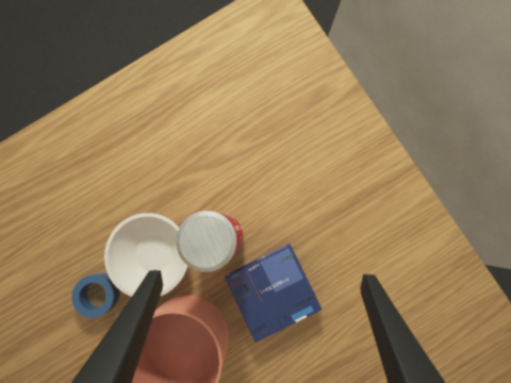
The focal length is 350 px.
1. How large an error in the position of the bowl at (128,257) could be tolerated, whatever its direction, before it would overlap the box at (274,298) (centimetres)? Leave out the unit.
4.5
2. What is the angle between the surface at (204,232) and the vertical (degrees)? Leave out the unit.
90
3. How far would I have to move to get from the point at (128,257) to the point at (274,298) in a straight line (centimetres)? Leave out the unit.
18.1
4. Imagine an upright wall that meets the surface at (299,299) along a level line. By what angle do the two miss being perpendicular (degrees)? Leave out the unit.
0
